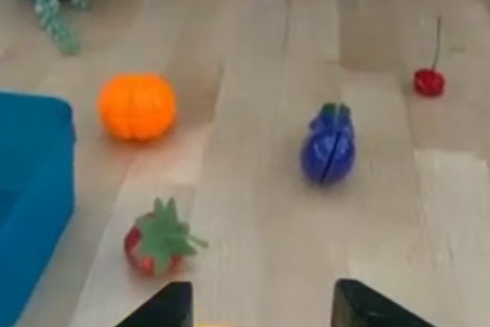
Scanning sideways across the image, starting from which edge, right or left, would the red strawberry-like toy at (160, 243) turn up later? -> Right.
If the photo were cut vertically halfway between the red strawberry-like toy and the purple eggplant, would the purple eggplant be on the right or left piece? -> Right.
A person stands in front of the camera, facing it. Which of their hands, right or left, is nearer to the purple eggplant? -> Left.
